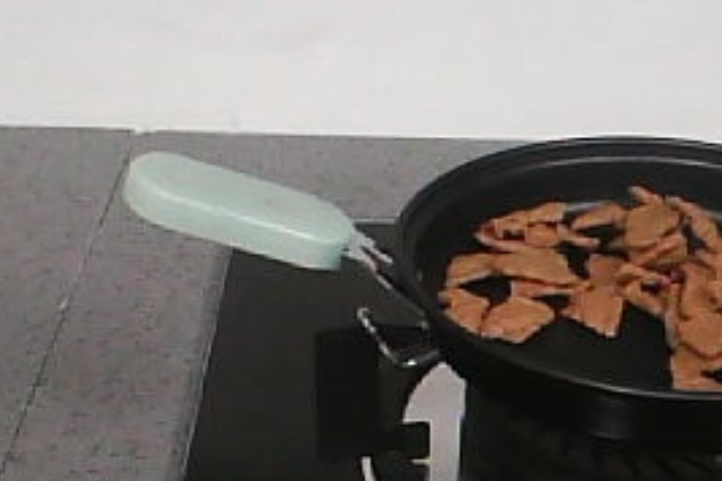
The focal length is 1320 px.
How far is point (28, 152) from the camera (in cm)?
65.6
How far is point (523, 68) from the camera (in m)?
0.673
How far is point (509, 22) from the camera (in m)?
0.660
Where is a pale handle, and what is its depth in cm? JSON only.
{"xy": [201, 198], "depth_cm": 36.5}
